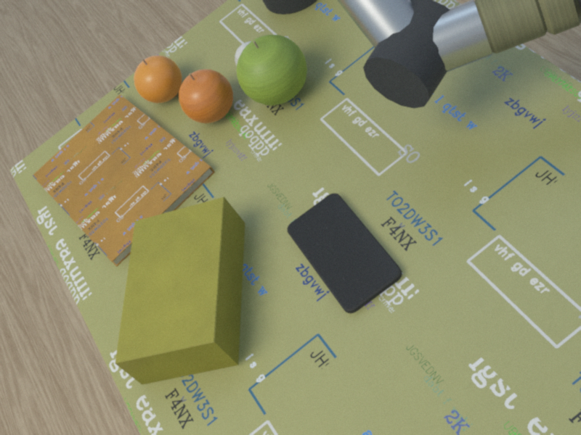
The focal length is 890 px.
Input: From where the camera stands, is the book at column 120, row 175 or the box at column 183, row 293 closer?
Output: The box
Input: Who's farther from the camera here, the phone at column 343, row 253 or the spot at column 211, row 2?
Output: The spot at column 211, row 2
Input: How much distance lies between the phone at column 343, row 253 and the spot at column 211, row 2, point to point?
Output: Approximately 63.8 inches
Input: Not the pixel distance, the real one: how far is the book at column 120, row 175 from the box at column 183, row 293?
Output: Approximately 10.6 inches
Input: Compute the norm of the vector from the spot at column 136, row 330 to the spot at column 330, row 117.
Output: Approximately 13.2 inches
